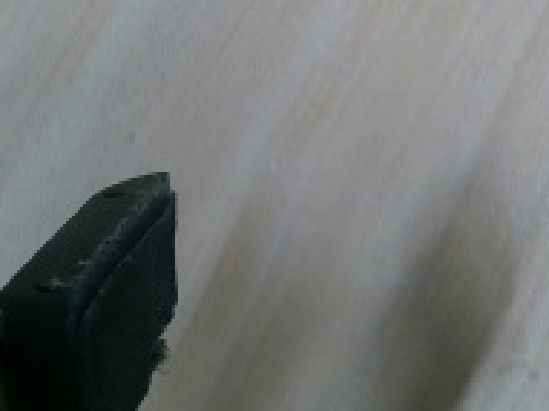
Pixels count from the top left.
Does pixel (x=400, y=87) fall at a range of less than 0.2 m from the camera? Yes or no?
Yes

Estimate the distance that separates pixel (x=285, y=326) and pixel (x=400, y=87). Roughly is fine.
Approx. 0.05 m

Work out how far pixel (x=285, y=326) is from the camera's viewpoint. Roughly is fine.
Approx. 0.13 m

What's the range from the camera to pixel (x=423, y=234)? Roughly is fine.
Approx. 0.13 m

From the camera, how far is pixel (x=245, y=317)? Roughly is fine.
Approx. 0.13 m

Depth to pixel (x=311, y=21), please. Roughly is fine.
Approx. 0.13 m

